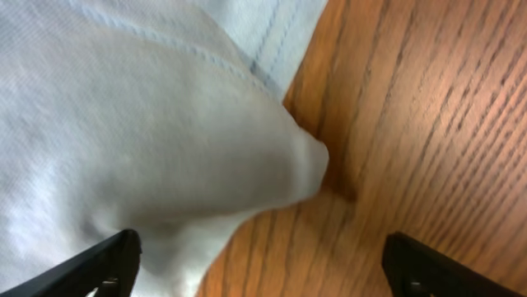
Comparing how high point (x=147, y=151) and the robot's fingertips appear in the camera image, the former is higher.
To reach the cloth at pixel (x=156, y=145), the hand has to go left.
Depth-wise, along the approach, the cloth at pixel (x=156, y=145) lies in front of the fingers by 2.0 centimetres.
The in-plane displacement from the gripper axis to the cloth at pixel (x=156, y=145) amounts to 3.9 centimetres left and 3.0 centimetres up.
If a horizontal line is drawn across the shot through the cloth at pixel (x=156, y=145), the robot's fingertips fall below it.
